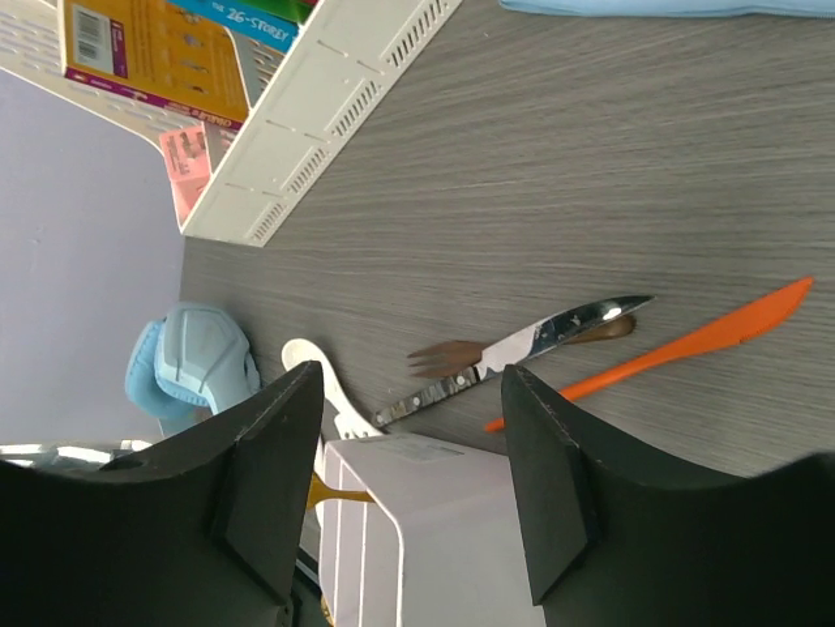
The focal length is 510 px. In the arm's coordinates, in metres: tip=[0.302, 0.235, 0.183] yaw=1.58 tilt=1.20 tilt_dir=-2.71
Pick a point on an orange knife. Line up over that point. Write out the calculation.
Orange knife: at (763, 314)
Spot straight below the gripper: (645, 380)
Gap right in the image: about 0.054 m
Gap up in the image: about 0.029 m
Image right, in the arm's axes = (cos(yaw), sin(yaw)) = (cos(1.58), sin(1.58)) = (-0.009, 1.000)
Image up, in the arm's axes = (-sin(yaw), cos(yaw)) = (-1.000, -0.009)
Move = gap right * image right + gap up * image up = 0.054 * (-0.009, 1.000) + 0.029 * (-1.000, -0.009) = (-0.029, 0.054) m
New position = tip + move = (0.302, 0.235) + (-0.029, 0.054) = (0.273, 0.289) m
Distance to move = sqrt((-0.029)^2 + 0.054^2) = 0.061 m
Lined up already (within 0.02 m)? 0.061 >= 0.02, so no
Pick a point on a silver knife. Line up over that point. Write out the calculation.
Silver knife: at (552, 332)
Spot straight below the gripper: (645, 380)
Gap right in the image: about -0.046 m
Gap up in the image: about 0.026 m
Image right, in the arm's axes = (cos(yaw), sin(yaw)) = (cos(1.58), sin(1.58)) = (-0.009, 1.000)
Image up, in the arm's axes = (-sin(yaw), cos(yaw)) = (-1.000, -0.009)
Move = gap right * image right + gap up * image up = -0.046 * (-0.009, 1.000) + 0.026 * (-1.000, -0.009) = (-0.026, -0.046) m
New position = tip + move = (0.302, 0.235) + (-0.026, -0.046) = (0.276, 0.189) m
Distance to move = sqrt((-0.026)^2 + (-0.046)^2) = 0.053 m
Lined up already (within 0.02 m)? 0.053 >= 0.02, so no
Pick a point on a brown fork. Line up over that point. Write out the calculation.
Brown fork: at (448, 358)
Spot straight below the gripper: (645, 380)
Gap right in the image: about -0.132 m
Gap up in the image: about 0.015 m
Image right, in the arm's axes = (cos(yaw), sin(yaw)) = (cos(1.58), sin(1.58)) = (-0.009, 1.000)
Image up, in the arm's axes = (-sin(yaw), cos(yaw)) = (-1.000, -0.009)
Move = gap right * image right + gap up * image up = -0.132 * (-0.009, 1.000) + 0.015 * (-1.000, -0.009) = (-0.014, -0.132) m
New position = tip + move = (0.302, 0.235) + (-0.014, -0.132) = (0.288, 0.103) m
Distance to move = sqrt((-0.014)^2 + (-0.132)^2) = 0.133 m
Lined up already (within 0.02 m)? 0.133 >= 0.02, so no
